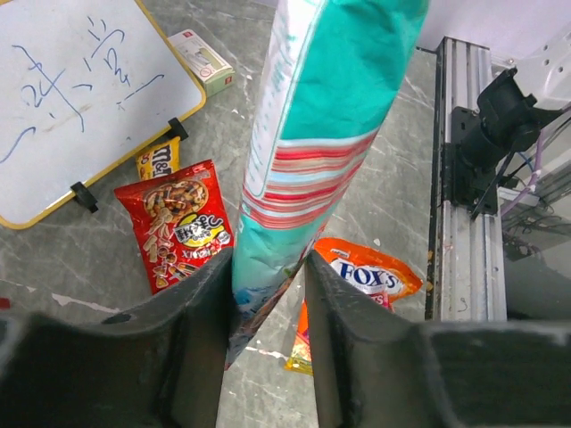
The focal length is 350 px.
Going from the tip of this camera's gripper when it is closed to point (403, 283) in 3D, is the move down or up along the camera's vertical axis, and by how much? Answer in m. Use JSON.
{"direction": "down", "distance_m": 0.062}

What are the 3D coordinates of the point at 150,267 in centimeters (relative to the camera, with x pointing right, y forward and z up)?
(-14.7, 38.3, -5.7)

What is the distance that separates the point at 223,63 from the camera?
20.66 inches

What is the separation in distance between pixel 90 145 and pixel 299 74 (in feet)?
1.416

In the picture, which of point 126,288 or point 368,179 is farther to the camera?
point 368,179

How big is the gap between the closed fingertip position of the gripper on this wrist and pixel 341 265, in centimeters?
27.3

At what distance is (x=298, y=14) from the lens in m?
0.062

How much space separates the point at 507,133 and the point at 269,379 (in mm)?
422

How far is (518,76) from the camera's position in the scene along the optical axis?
1.381ft

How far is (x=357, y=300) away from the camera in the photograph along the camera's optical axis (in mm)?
96

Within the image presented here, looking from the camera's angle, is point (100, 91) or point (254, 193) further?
point (100, 91)

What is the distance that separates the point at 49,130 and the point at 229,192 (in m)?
0.222

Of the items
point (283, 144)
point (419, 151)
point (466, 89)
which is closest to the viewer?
point (283, 144)

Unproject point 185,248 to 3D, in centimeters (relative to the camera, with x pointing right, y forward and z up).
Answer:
(-11.0, 38.8, -3.6)

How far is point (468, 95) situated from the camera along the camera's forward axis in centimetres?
62.7

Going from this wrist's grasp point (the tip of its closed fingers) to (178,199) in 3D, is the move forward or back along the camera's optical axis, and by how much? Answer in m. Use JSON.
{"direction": "forward", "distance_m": 0.243}

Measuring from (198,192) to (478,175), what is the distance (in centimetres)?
41.6

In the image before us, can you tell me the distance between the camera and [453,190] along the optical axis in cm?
51.6

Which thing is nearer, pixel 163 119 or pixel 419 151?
pixel 163 119

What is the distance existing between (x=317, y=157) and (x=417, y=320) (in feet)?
0.152

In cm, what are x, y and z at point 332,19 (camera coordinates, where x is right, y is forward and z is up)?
(0.8, 6.1, 3.5)

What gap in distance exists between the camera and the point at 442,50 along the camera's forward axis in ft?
2.248

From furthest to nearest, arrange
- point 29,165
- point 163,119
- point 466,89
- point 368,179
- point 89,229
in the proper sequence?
point 466,89 → point 368,179 → point 163,119 → point 89,229 → point 29,165

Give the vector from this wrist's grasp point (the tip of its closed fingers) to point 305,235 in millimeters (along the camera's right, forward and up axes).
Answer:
(5, -45, 13)

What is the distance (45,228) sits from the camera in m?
0.416

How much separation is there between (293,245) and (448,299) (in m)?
0.414

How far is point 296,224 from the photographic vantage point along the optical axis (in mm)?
98
